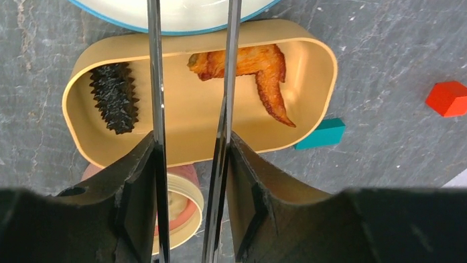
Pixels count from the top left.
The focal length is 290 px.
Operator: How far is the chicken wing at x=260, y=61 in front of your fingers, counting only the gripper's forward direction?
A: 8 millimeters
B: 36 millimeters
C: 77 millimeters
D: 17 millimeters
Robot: C
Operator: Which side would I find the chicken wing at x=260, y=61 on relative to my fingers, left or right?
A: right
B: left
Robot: A
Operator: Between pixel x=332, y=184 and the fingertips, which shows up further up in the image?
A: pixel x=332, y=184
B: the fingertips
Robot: B
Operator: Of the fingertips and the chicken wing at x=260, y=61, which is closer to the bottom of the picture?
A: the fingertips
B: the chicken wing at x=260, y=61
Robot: A
